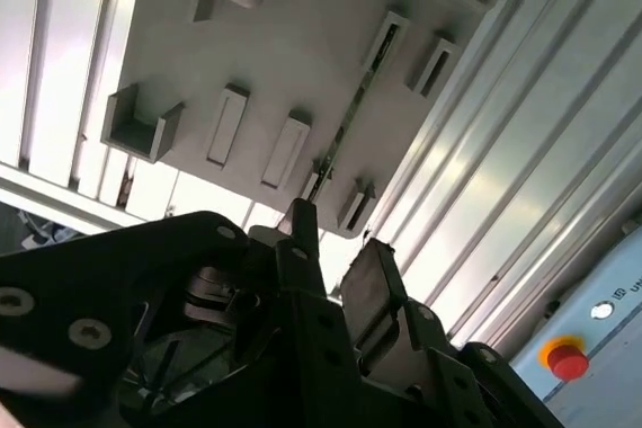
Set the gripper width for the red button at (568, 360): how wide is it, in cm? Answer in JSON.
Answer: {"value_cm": 2.9}
